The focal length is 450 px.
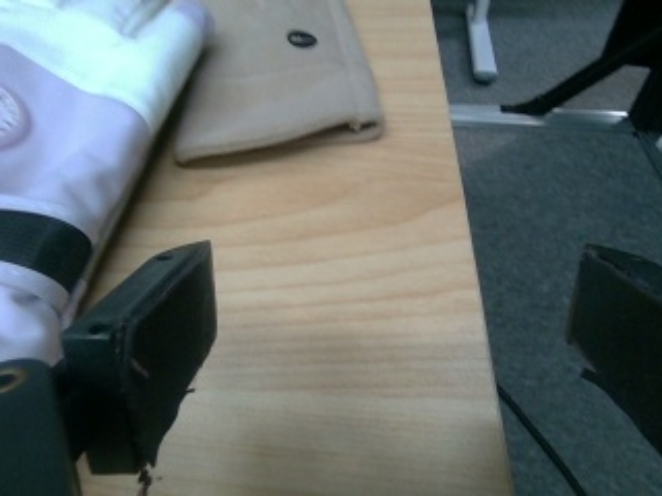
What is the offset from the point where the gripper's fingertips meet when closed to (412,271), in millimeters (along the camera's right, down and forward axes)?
(14, -1, 33)

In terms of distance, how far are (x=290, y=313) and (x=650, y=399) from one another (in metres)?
0.092

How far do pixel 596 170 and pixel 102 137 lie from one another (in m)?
1.206

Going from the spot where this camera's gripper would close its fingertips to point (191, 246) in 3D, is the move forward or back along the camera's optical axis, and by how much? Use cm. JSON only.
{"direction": "back", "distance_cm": 2.0}

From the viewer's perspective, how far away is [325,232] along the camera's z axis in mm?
158

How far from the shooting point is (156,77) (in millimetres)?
166

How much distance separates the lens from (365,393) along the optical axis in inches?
4.72

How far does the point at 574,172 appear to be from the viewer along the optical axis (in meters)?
1.085

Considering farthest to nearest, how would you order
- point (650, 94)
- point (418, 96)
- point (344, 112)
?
point (650, 94)
point (418, 96)
point (344, 112)

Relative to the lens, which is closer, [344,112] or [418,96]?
[344,112]

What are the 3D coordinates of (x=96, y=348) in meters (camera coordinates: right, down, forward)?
(-0.032, 0.014, 0.062)

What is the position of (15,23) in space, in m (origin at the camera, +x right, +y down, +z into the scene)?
(-0.114, -0.081, 0.165)

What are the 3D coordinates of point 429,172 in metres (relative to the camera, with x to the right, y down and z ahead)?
(0.039, -0.030, 0.177)

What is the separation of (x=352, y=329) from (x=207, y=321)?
5.3 centimetres

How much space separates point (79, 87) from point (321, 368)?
0.414 feet

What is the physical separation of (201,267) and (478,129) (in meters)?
1.241

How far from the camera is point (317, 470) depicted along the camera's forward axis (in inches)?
4.25

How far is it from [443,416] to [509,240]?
2.977 ft

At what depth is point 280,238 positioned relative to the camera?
0.512 ft

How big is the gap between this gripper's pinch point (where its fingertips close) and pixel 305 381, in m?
0.036

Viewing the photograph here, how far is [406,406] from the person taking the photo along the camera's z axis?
0.385ft

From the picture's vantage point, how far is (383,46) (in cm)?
24.6

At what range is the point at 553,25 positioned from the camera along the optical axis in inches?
64.06

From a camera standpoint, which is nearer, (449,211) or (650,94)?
(449,211)

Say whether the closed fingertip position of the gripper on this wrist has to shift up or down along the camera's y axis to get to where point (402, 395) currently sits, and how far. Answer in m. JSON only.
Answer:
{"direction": "down", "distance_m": 0.031}

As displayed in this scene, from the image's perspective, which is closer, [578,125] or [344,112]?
[344,112]

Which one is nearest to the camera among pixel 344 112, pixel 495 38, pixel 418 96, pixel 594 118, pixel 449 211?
pixel 449 211
